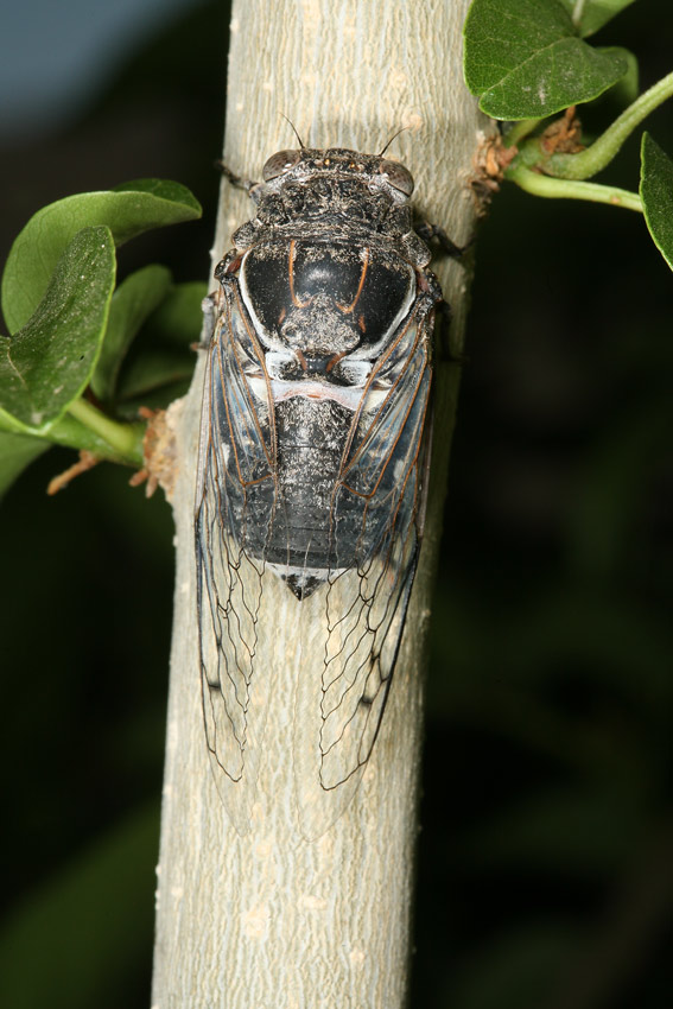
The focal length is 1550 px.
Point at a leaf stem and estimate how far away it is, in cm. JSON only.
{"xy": [572, 189], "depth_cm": 9.8}
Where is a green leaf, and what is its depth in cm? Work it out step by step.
Pixel: (127, 323)
Endpoints: (95, 394), (154, 265)
Span in the image = √((154 - 95)² + (394 - 265)²) = 142 px
Actual span ≈ 1.0 cm
Depth = focal length · actual span / span in the image = 1550 · 1.0 / 142 = 10.9 cm
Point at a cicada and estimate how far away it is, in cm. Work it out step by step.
Pixel: (313, 456)
Endpoints: (304, 831), (337, 152)
Span in the image = √((337 - 304)² + (831 - 152)²) = 680 px
Actual span ≈ 4.6 cm
Depth = focal length · actual span / span in the image = 1550 · 4.6 / 680 = 10.5 cm
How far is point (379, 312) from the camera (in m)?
0.10
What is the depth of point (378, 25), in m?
0.10
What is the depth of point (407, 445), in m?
0.10
